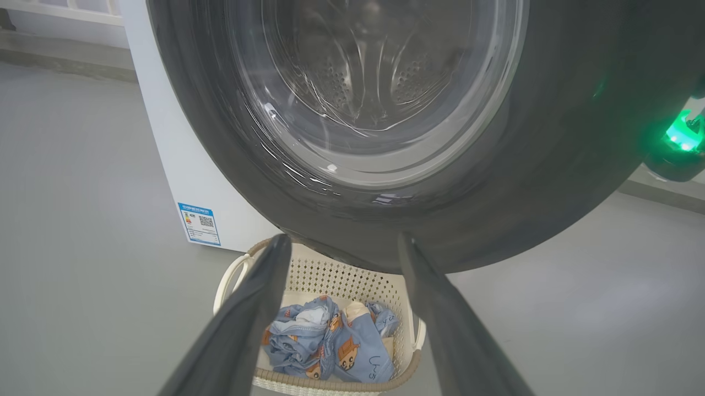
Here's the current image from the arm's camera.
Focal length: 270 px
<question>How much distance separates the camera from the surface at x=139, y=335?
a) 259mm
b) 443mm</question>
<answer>b)</answer>
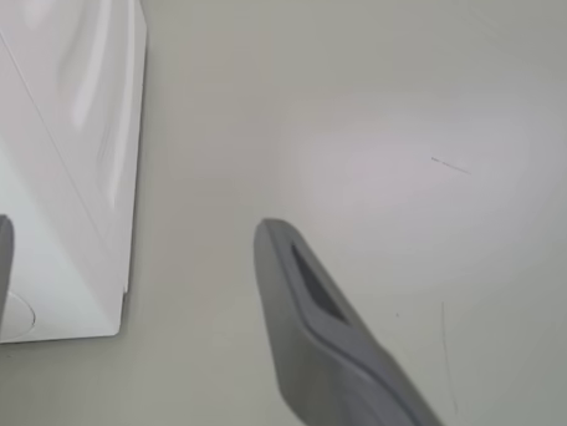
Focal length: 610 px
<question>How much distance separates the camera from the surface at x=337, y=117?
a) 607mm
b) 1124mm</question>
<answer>a)</answer>
